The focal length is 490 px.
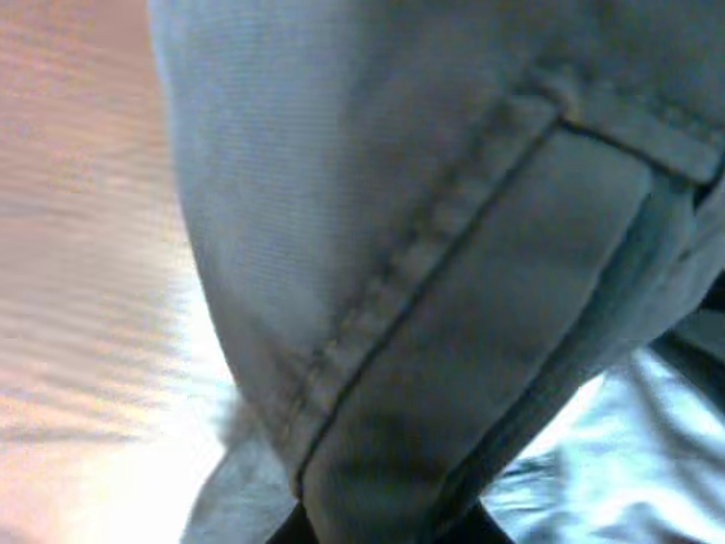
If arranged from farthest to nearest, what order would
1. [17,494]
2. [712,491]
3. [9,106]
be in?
1. [17,494]
2. [712,491]
3. [9,106]

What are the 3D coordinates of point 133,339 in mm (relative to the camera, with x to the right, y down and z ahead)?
(-84, 25, 186)

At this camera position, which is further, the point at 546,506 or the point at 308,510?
the point at 546,506

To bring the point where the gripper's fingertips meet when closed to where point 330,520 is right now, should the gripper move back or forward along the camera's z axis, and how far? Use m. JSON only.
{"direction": "back", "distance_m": 0.036}

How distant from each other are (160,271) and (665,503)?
0.217 meters

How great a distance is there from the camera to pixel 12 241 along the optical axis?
0.177m

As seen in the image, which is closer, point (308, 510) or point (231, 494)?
point (308, 510)

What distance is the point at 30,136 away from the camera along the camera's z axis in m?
0.167

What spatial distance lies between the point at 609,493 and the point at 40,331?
0.229 metres

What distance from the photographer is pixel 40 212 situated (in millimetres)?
174

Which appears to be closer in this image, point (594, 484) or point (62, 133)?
point (62, 133)

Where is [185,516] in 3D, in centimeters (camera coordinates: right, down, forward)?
(-7.4, 10.2, 20.7)

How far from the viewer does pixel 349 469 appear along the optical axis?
71 mm

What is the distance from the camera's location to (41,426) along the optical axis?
0.199 metres

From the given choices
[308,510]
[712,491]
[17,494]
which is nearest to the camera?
[308,510]

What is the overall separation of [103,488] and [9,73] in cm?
15.9

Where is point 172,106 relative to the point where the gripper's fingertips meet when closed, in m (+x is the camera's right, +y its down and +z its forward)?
(-0.064, -0.086, 0.063)

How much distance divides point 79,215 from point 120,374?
0.061m

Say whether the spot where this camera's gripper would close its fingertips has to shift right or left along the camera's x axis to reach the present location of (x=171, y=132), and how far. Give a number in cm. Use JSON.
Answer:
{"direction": "left", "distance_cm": 6.6}

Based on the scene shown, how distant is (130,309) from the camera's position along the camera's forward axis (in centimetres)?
18.3

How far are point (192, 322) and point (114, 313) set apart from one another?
0.094ft

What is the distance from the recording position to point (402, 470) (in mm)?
75

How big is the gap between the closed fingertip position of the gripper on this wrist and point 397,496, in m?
0.024

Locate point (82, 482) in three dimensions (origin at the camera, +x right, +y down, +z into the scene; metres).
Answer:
(-0.114, 0.086, 0.205)

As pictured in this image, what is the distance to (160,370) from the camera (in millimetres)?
189

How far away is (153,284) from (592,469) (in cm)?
18.2

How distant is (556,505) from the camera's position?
0.195 meters
